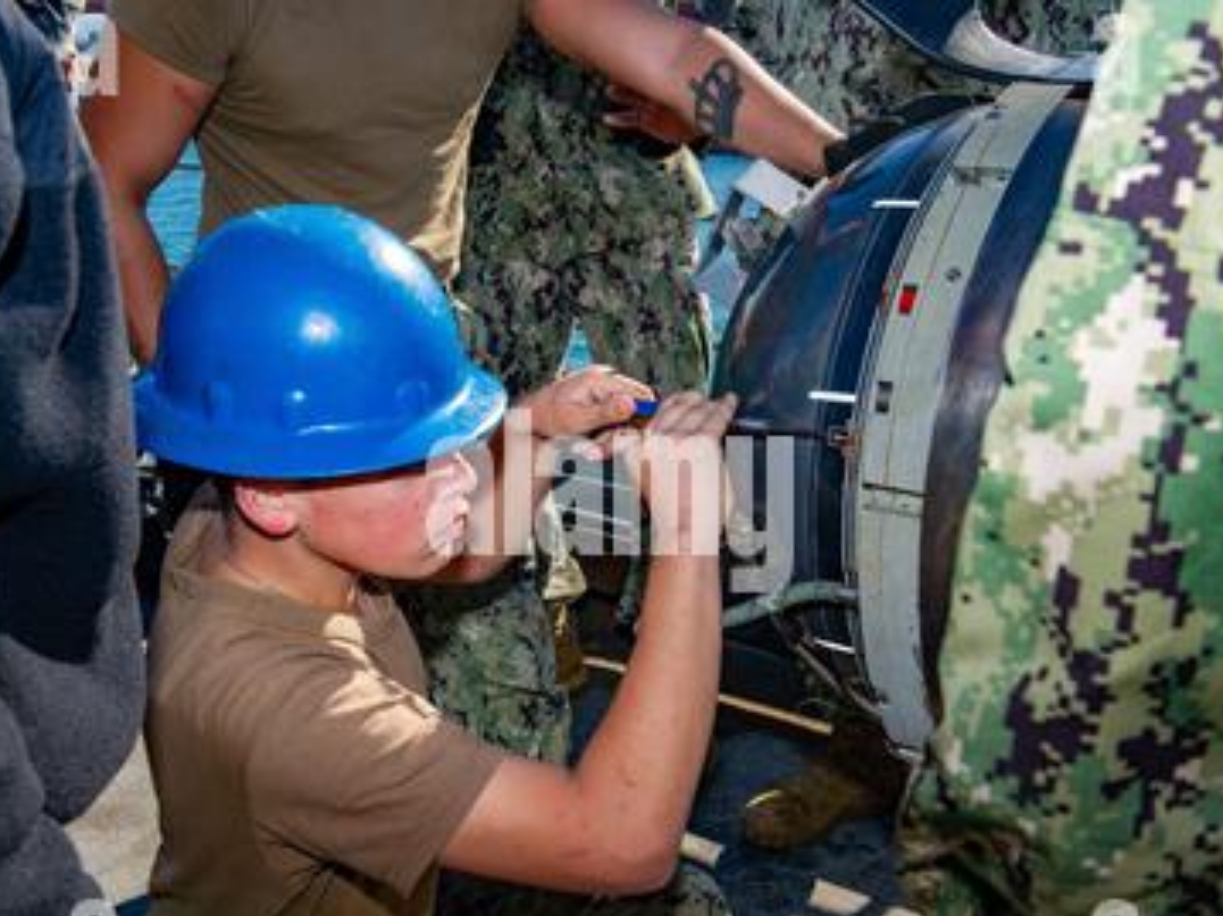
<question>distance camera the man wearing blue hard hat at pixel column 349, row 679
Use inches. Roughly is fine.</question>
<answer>81 inches.</answer>
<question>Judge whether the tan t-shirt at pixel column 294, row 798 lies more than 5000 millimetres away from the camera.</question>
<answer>No.</answer>
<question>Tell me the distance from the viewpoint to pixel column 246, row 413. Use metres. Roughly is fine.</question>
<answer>2.07 metres.</answer>
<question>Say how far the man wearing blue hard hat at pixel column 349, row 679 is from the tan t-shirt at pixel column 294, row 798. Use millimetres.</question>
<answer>110 millimetres.</answer>
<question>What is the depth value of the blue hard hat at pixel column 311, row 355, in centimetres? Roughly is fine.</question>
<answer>206 centimetres.</answer>
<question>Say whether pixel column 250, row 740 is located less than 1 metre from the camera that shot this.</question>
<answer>No.</answer>
